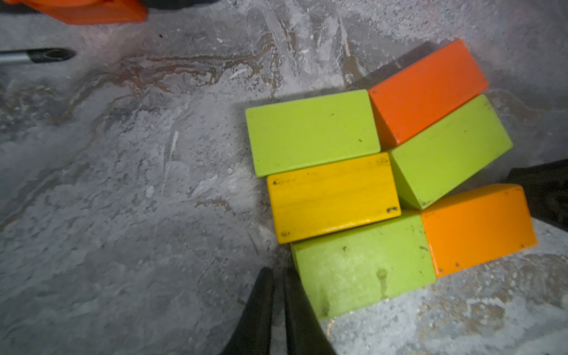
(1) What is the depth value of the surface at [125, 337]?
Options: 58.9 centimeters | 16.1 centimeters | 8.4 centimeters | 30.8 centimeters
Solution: 8.4 centimeters
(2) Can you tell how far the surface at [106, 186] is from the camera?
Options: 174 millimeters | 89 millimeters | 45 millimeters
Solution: 89 millimeters
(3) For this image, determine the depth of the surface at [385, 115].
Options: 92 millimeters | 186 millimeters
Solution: 92 millimeters
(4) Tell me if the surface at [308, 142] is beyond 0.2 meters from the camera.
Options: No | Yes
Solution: No
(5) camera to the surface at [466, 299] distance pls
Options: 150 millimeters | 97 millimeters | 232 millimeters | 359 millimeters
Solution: 97 millimeters
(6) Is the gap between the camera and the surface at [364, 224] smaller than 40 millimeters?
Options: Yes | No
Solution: No
